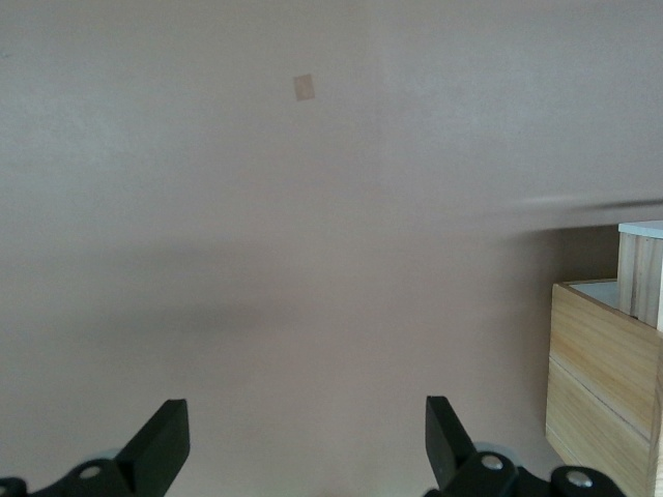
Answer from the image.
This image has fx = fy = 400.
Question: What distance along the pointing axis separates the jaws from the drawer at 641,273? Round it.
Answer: 10 inches

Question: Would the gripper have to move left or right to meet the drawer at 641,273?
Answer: right

